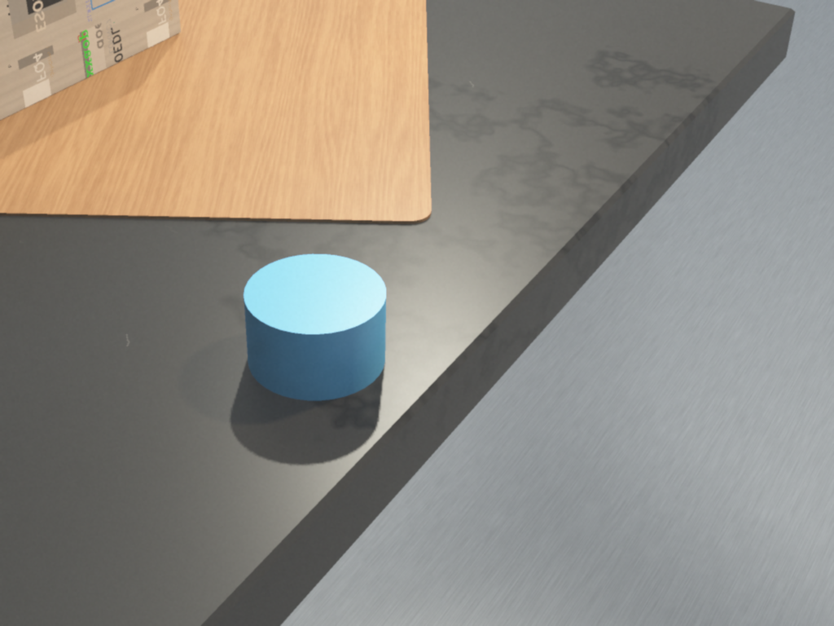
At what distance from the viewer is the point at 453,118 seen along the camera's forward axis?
53.8 centimetres

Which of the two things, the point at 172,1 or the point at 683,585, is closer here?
the point at 172,1

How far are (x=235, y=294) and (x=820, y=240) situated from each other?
1.59m

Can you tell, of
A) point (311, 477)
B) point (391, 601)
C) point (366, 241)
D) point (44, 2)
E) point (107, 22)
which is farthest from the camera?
point (391, 601)

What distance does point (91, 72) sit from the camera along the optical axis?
55.8 centimetres

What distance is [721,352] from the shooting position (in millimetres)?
1639

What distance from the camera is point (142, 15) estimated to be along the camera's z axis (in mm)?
573

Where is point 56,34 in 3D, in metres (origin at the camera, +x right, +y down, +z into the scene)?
(-0.150, -0.116, 0.533)

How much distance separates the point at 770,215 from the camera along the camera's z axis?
75.84 inches

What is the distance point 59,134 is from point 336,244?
138 mm

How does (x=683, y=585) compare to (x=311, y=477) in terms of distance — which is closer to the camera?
(x=311, y=477)

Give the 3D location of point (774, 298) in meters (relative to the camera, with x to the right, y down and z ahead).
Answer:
(0.488, -0.019, 1.743)

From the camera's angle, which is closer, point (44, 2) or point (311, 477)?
point (311, 477)

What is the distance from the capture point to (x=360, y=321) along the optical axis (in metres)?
0.37

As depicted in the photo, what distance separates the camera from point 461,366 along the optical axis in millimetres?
401

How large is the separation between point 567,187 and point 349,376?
0.15 metres

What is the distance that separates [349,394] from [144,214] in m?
0.13

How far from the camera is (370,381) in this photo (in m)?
0.39

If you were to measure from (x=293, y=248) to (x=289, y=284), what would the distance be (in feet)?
0.21

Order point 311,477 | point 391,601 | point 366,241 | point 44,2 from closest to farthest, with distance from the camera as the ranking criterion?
1. point 311,477
2. point 366,241
3. point 44,2
4. point 391,601

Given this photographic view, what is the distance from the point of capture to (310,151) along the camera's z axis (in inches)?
20.01

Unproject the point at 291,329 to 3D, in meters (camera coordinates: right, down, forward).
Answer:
(-0.036, 0.005, 0.369)

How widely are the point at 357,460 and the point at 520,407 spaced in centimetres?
118.8
